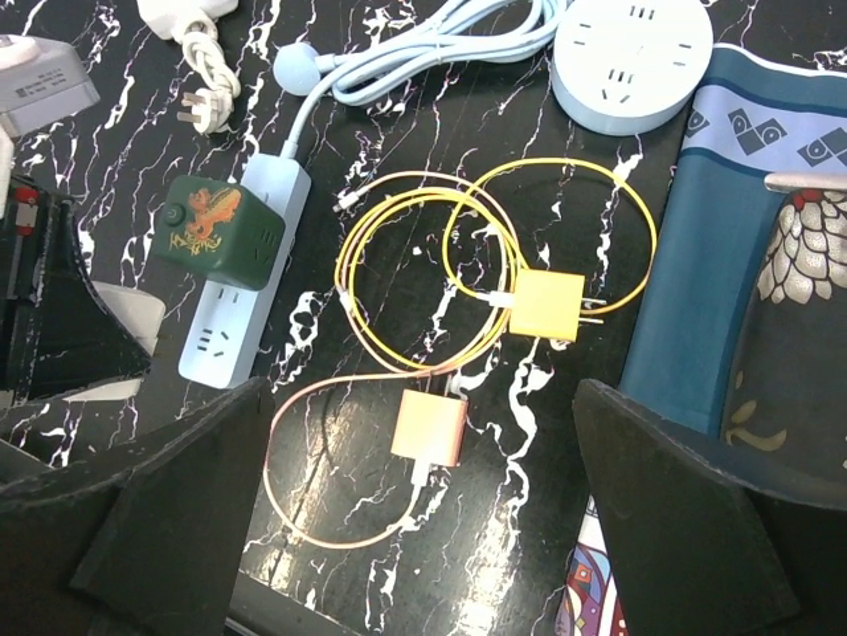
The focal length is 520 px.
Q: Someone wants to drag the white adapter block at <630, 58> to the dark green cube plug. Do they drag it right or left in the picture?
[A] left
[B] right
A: [A] left
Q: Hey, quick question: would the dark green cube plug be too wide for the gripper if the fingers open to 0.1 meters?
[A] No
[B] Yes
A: [A] No
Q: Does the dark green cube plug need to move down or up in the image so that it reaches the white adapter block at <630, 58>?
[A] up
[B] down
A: [A] up
